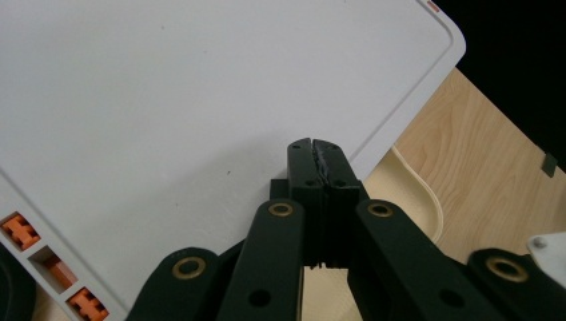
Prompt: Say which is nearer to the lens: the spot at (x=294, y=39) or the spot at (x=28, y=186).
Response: the spot at (x=28, y=186)

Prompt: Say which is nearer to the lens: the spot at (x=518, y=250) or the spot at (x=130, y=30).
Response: the spot at (x=130, y=30)

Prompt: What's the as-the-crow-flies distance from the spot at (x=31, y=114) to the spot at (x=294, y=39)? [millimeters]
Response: 106 mm

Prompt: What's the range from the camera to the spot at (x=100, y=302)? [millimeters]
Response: 77 mm

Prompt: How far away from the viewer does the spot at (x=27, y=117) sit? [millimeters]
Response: 90 mm

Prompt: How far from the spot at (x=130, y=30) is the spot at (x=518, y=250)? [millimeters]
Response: 473 mm

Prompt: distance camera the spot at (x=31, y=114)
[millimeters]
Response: 90 mm

